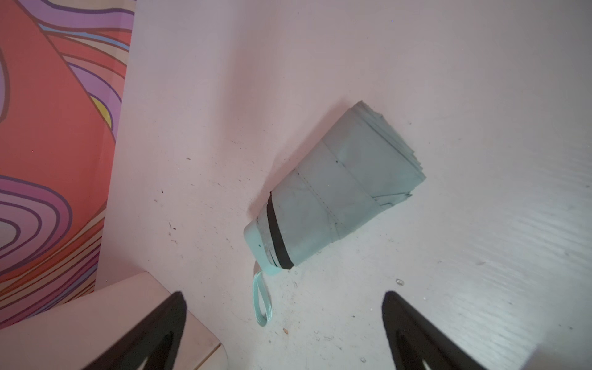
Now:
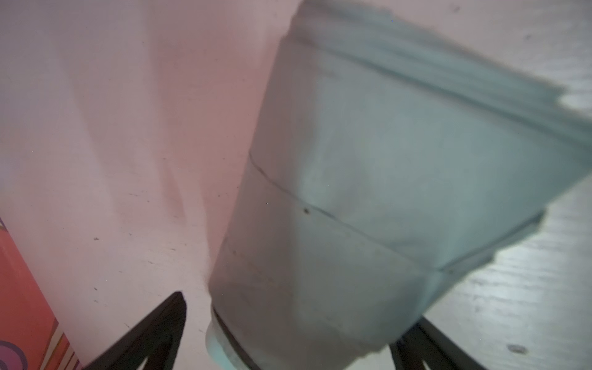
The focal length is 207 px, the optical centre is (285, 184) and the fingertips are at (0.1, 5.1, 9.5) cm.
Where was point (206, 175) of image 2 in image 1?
[282, 147]
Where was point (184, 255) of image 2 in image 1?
[245, 186]
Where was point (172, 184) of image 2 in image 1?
[260, 144]
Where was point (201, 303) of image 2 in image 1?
[239, 220]
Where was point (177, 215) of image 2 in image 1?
[254, 162]
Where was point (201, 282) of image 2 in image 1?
[246, 205]
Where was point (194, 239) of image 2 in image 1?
[257, 178]
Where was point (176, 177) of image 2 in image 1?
[265, 141]
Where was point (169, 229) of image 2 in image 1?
[244, 168]
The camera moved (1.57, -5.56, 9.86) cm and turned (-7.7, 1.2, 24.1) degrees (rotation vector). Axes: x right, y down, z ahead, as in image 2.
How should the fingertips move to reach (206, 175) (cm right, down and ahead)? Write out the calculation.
In image 1: (282, 147)
Lens distortion: small
With the camera's turn undone = (282, 147) rotated by (7.7, -1.2, -24.1) degrees = (256, 124)
Parallax in y = 124 - 175 = -51 px
Pixels from centre = 124 - 184 = -60 px
Depth = (focal length * move down - pixels from centre * move ahead) / parallax = (207 * (-5.56) - (-60) * 9.86) / (-51) = (-1150.92 - (-591.6)) / (-51) = -559.32 / (-51) = 11.0 cm
Right of the camera = (x - centre x) * depth / focal length = (206 - 285) * 11.0 / 207 = -4.2 cm
Down from the camera = (y - centre y) * depth / focal length = (175 - 184) * 11.0 / 207 = -0.5 cm
From the fingertips = (right, down, depth) - fingertips = (-4.2, -0.5, 11.0) - (0.1, 5.1, 9.5) = (-4.3, -5.6, 1.5) cm
Between the fingers? no
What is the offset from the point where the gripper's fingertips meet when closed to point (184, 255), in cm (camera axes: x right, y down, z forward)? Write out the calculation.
In image 1: (245, 186)
Lens distortion: small
With the camera's turn undone = (245, 186) rotated by (7.7, -1.2, -24.1) degrees = (239, 176)
Parallax in y = 176 - 255 = -79 px
Pixels from centre = 176 - 184 = -8 px
Depth = (focal length * move down - pixels from centre * move ahead) / parallax = (207 * (-5.56) - (-8) * 9.86) / (-79) = (-1150.92 - (-78.88)) / (-79) = -1072.04 / (-79) = 13.6 cm
Right of the camera ≈ -6.6 cm
Down from the camera ≈ 4.3 cm
From the fingertips = (right, down, depth) - fingertips = (-6.6, 4.3, 13.6) - (0.1, 5.1, 9.5) = (-6.7, -0.8, 4.1) cm
Between the fingers? no
